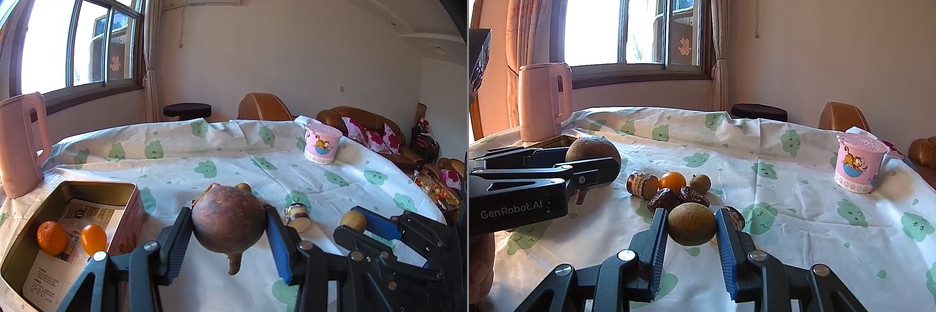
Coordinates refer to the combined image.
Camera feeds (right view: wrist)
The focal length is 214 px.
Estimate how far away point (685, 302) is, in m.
0.136
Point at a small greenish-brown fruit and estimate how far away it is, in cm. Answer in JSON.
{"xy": [691, 224], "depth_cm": 10.5}
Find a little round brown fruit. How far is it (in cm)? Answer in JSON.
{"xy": [699, 181], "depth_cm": 28.1}
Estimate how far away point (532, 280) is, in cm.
12.8
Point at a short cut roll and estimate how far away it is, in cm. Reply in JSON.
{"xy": [641, 185], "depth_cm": 25.6}
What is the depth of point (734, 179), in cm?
31.4
